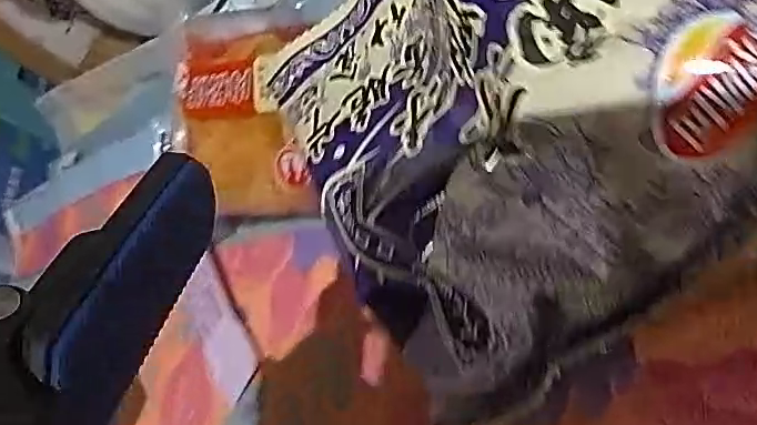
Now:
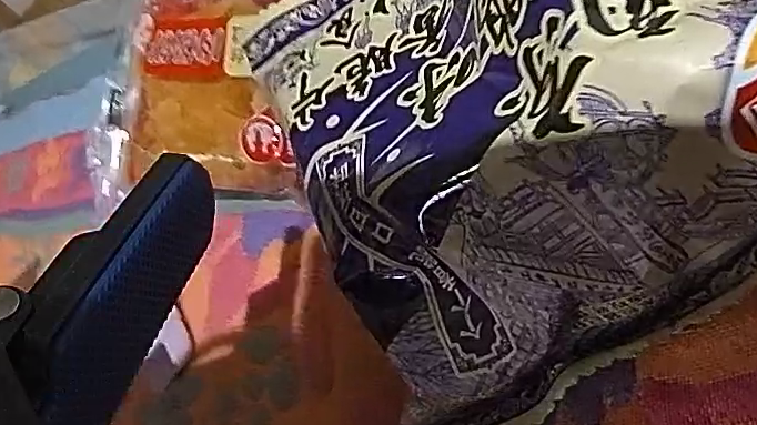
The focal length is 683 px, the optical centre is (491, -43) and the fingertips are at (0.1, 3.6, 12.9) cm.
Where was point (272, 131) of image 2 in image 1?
[300, 159]
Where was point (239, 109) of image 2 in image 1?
[272, 140]
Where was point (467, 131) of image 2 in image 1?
[439, 157]
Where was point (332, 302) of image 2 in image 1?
[362, 311]
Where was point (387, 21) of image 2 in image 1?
[383, 53]
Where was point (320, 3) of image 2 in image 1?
[329, 39]
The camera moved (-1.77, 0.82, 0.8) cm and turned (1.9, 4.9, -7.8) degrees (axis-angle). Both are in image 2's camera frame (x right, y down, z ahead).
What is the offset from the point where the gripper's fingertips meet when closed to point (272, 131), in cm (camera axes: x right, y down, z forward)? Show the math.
Match in image 1: (300, 159)
Lens distortion: large, but it has little effect on this depth
With the camera's turn undone = (300, 159) rotated by (-1.9, -4.9, 7.8) degrees = (205, 157)
Shift in x = 205 - 272 = -67 px
Pixels from centre = 205 - 491 = -286 px
Depth = (focal length * move right - pixels from centre * move ahead) / shift = (683 * (-1.77) - (-286) * 0.8) / (-67) = (-1208.91 - (-228.8)) / (-67) = -980.11 / (-67) = 14.6 cm
Right of the camera: about -5.0 cm
Down from the camera: about 4.0 cm
From the fingertips = (right, down, depth) - fingertips = (-5.0, 4.0, 14.6) - (0.1, 3.6, 12.9) = (-5.1, 0.4, 1.7) cm
Would the fingertips close on that exact spot? no
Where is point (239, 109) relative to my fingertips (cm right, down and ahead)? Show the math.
Match in image 1: (272, 140)
Lens distortion: large, but it has little effect on this depth
With the camera's turn undone = (272, 140) rotated by (-1.9, -4.9, 7.8) degrees = (178, 134)
Shift in x = 178 - 239 = -61 px
Pixels from centre = 178 - 491 = -313 px
Depth = (focal length * move right - pixels from centre * move ahead) / shift = (683 * (-1.77) - (-313) * 0.8) / (-61) = (-1208.91 - (-250.4)) / (-61) = -958.51 / (-61) = 15.7 cm
Right of the camera: about -6.2 cm
Down from the camera: about 3.7 cm
From the fingertips = (right, down, depth) - fingertips = (-6.2, 3.7, 15.7) - (0.1, 3.6, 12.9) = (-6.3, 0.1, 2.8) cm
Would the fingertips close on that exact spot? no
